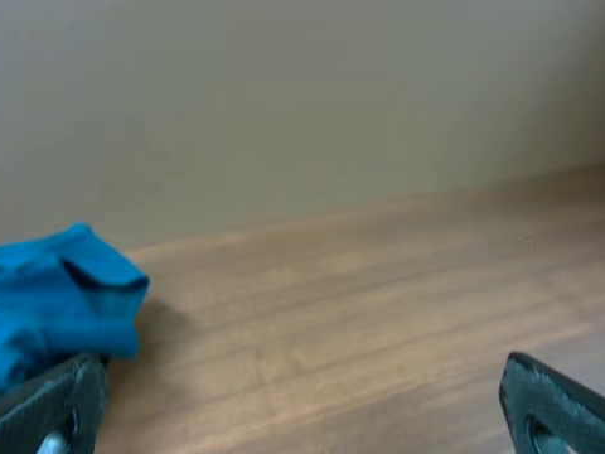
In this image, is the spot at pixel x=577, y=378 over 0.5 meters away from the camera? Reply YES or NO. NO
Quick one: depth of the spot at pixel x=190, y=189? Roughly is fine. Maybe 61 centimeters.
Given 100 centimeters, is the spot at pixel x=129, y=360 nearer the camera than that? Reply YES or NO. YES
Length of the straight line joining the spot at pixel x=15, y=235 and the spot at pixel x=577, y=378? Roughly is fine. It's about 69 centimeters.
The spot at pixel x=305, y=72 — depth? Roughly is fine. Roughly 59 centimeters from the viewpoint.
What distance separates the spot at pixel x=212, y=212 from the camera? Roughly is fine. 64 centimeters from the camera.
